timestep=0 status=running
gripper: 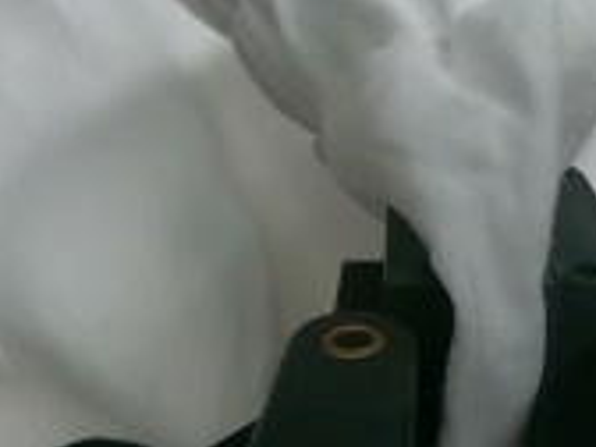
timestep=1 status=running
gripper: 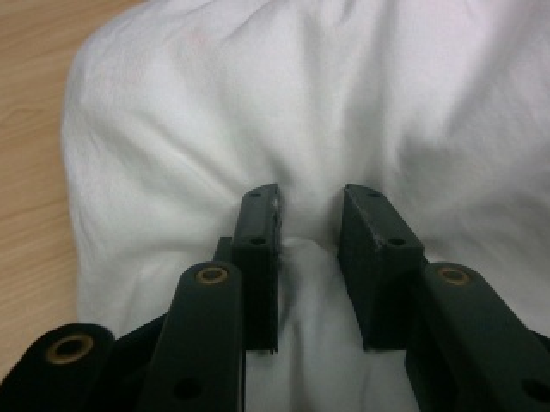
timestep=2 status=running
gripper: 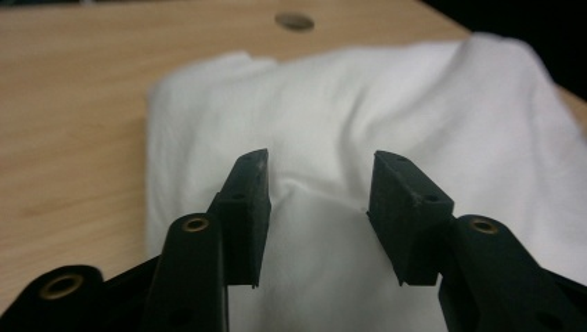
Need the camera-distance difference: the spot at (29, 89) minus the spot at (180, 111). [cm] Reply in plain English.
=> The spot at (29, 89) is farther by 7.5 centimetres.
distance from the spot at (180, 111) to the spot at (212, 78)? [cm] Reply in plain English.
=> They're about 2.9 centimetres apart.
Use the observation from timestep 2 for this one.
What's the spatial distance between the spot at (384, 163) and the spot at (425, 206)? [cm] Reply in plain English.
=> About 2.4 centimetres, straight-line.
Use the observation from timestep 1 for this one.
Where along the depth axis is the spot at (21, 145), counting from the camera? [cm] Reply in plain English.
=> It's 18.2 centimetres away.
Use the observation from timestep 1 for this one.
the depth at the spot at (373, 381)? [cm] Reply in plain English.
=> It's 9.0 centimetres away.
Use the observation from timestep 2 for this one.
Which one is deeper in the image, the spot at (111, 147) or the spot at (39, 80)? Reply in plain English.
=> I'd go with the spot at (39, 80).
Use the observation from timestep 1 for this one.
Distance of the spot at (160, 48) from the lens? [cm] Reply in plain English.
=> Estimated at 12.2 centimetres.
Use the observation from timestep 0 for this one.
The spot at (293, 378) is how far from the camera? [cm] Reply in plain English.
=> The depth is 7.0 centimetres.
